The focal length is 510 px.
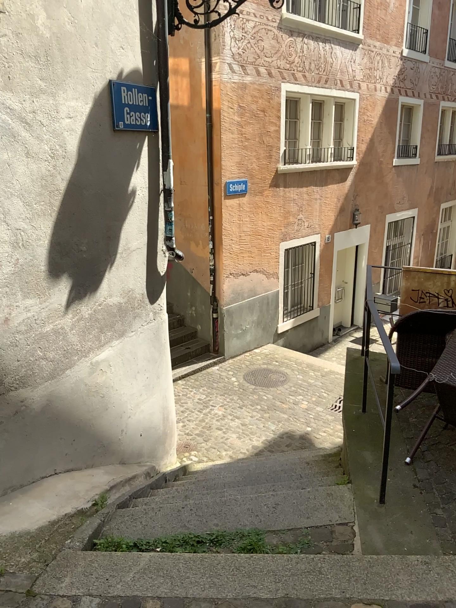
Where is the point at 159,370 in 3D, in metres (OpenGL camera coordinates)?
(-0.59, -0.58, -4.29)

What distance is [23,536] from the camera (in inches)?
101

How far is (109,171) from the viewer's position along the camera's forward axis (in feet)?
10.9

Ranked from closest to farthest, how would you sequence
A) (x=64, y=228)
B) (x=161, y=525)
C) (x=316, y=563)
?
1. (x=316, y=563)
2. (x=161, y=525)
3. (x=64, y=228)

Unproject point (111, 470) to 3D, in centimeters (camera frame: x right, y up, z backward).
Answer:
(-82, -118, -355)

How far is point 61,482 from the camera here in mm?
3170

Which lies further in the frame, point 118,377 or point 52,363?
point 118,377

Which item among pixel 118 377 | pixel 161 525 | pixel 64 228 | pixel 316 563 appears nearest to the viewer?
pixel 316 563

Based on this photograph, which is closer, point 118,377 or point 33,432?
point 33,432

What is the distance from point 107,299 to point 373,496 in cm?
213

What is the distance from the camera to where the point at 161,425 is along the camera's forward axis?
436cm

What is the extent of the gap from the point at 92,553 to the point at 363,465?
1793 mm

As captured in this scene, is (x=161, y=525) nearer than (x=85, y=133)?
Yes

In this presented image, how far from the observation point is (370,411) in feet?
13.3

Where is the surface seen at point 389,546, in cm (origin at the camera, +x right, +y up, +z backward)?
(80, -122, -252)

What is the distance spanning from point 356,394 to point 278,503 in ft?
5.11

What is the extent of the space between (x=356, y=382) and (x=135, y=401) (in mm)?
1881

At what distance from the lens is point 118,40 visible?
10.6 feet

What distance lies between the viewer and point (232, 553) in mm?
2465

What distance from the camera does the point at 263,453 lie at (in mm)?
4500

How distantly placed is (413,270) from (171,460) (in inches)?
110

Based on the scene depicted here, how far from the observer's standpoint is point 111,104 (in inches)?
127

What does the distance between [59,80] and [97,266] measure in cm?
112
